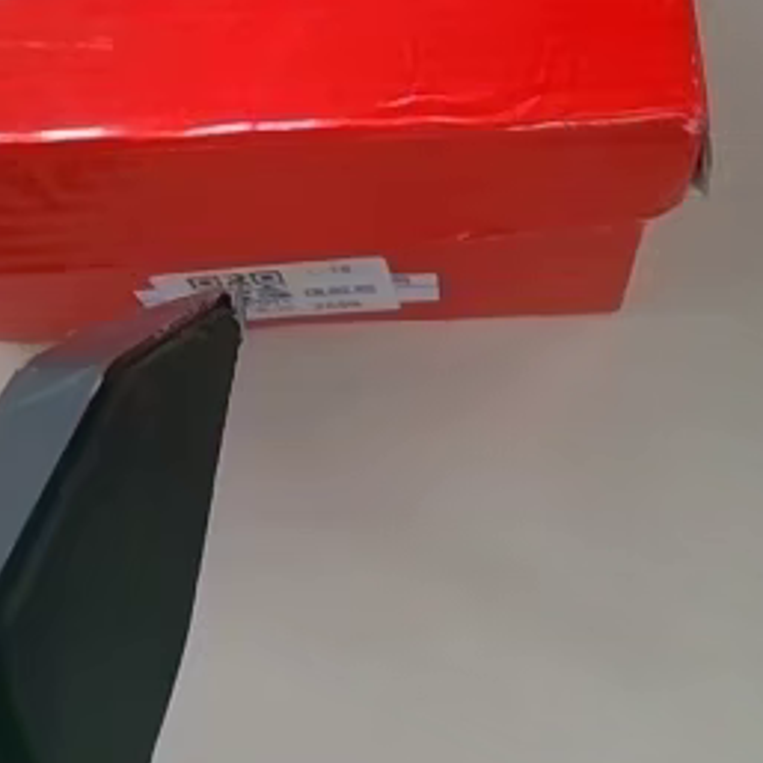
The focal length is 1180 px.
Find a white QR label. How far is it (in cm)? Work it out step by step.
Location: (339, 286)
Opposite edges: (141, 299), (396, 284)
Apparent size = √((396 − 141)² + (299 − 284)²) = 255 px
True size ≈ 4.9 cm
Distance from the camera = focal length × true size / apparent size = 1180 × 4.9 / 255 = 22.7 cm
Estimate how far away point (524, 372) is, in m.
0.247
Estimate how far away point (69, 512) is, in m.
0.069
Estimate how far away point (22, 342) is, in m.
0.242
